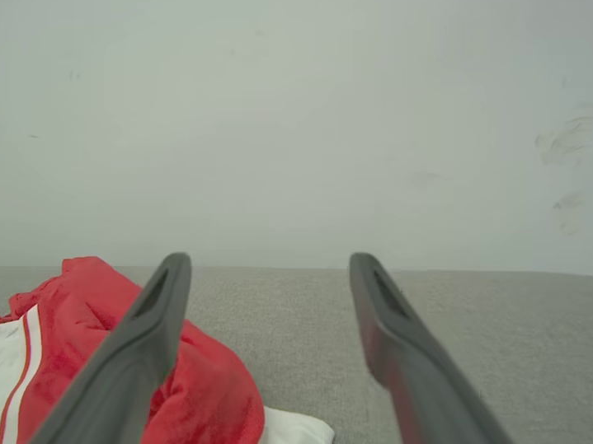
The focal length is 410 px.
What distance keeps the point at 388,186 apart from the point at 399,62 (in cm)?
17.9

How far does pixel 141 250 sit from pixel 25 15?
0.416m

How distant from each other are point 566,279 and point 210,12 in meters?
0.572

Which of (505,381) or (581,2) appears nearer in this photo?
(505,381)

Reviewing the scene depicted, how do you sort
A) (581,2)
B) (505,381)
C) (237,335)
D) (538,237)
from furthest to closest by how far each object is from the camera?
(538,237) > (581,2) > (237,335) > (505,381)

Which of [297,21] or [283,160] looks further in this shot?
[283,160]

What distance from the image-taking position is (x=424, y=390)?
0.231 feet

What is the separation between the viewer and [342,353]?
32.9 cm

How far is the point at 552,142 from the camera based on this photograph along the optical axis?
59.8 cm

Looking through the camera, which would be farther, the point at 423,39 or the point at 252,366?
the point at 423,39

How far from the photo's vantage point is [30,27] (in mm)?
601

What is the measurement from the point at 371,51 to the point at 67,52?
0.464 metres

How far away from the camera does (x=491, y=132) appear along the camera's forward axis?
0.601 metres

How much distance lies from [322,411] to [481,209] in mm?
479

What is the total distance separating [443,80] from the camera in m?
0.583

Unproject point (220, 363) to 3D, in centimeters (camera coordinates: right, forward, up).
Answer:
(-4.8, 24.6, -8.9)

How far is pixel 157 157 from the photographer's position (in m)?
0.656

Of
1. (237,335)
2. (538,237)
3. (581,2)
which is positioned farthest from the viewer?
(538,237)

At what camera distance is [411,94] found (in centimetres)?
59.2

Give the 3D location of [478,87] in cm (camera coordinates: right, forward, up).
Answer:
(25.1, 58.2, 18.6)

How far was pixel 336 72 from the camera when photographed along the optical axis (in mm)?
591

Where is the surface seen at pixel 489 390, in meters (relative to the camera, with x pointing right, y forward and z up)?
(0.140, 0.294, -0.122)

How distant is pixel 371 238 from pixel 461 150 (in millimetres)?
188
